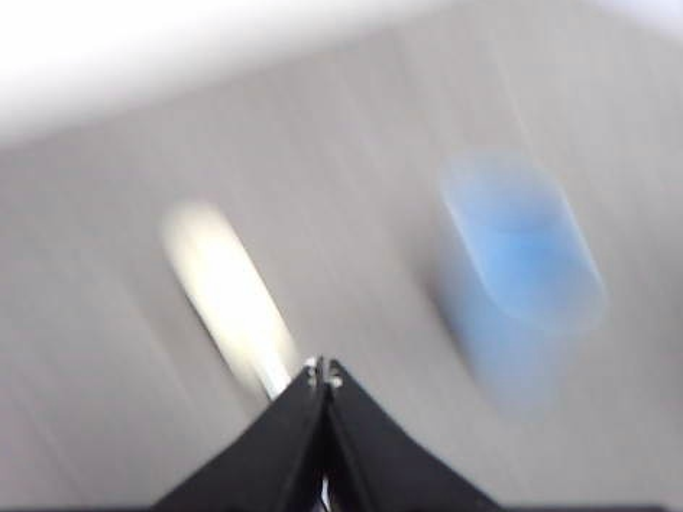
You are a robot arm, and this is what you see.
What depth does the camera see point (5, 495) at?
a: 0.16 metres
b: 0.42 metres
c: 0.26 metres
b
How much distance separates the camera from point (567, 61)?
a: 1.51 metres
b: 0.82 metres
b
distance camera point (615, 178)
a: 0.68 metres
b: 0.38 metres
a
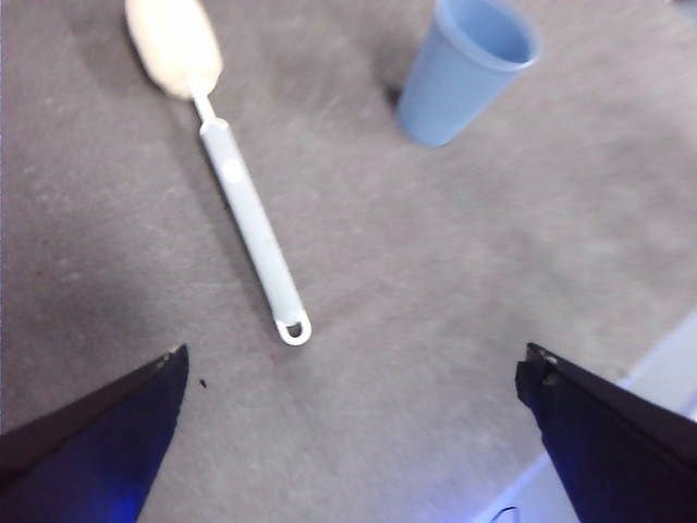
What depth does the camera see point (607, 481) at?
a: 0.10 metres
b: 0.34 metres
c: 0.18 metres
a
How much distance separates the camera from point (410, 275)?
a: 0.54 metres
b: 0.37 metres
b
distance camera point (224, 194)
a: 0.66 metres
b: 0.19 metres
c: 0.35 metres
c
